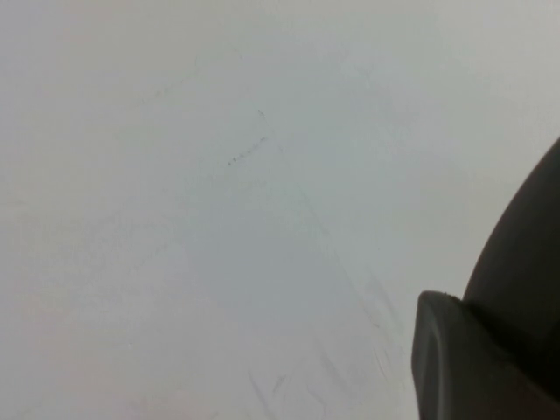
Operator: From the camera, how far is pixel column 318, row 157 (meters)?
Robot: Estimated at 0.346 m.
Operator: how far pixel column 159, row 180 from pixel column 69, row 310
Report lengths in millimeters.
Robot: Looks like 87 mm.
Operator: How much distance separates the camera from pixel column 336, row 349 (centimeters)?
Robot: Its depth is about 39.3 cm.
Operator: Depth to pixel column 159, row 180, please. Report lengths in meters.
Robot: Close to 0.304 m.
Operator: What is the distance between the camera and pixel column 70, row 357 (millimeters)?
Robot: It's about 301 mm away.
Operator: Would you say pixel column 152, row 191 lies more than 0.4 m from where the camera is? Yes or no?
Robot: No.
